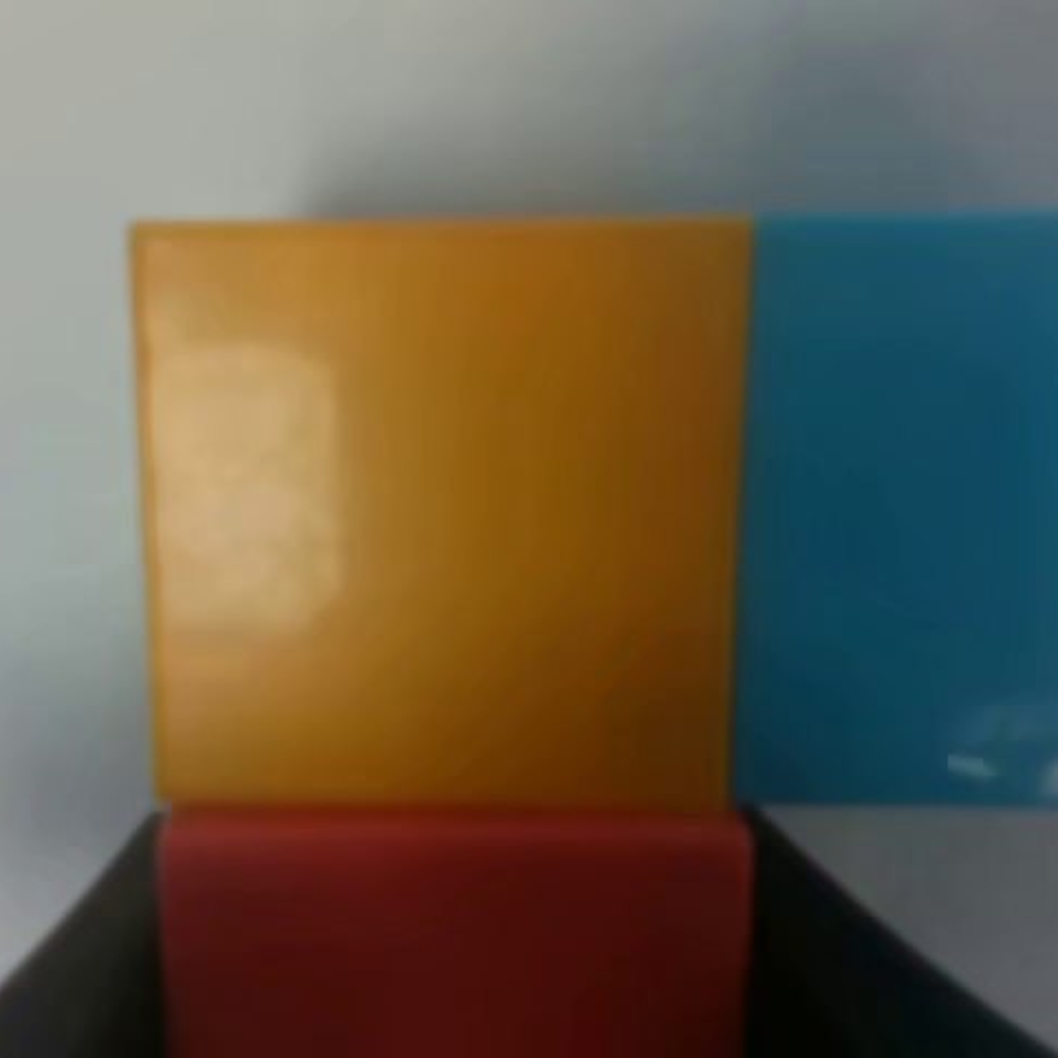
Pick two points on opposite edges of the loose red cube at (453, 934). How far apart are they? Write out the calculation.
Actual span ≈ 4.8 cm
Edge pixels: (162, 934), (748, 934)
Apparent span = 748 - 162 = 586 px
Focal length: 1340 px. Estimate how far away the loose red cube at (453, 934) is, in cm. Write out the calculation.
Depth = focal length * actual span / apparent span = 1340 * 4.8 / 586 = 11.0 cm
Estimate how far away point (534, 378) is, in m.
0.106
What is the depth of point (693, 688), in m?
0.110
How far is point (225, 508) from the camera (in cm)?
10.9
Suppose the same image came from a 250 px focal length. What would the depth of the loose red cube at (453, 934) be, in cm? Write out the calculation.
Depth = focal length * actual span / apparent span = 250 * 4.8 / 586 = 2.0 cm
